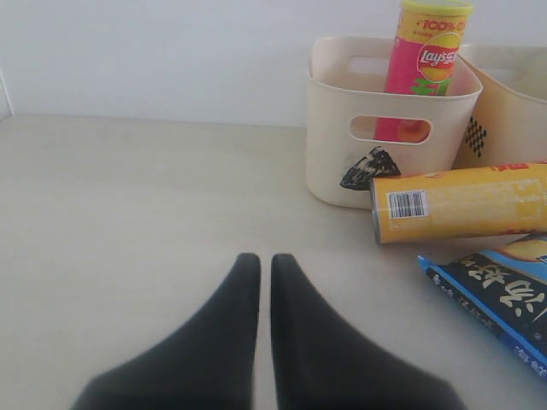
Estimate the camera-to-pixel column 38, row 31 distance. Maybe 0.634 metres.
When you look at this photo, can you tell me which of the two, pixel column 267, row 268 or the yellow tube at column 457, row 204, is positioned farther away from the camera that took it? The yellow tube at column 457, row 204 lies farther out.
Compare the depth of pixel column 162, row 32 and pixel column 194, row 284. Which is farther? Pixel column 162, row 32 sits farther back.
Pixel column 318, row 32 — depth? It's roughly 0.614 metres from the lens.
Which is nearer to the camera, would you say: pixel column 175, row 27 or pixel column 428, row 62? Pixel column 428, row 62, I think.
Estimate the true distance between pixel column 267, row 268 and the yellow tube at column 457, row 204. Roughly 0.297 metres in a straight line.
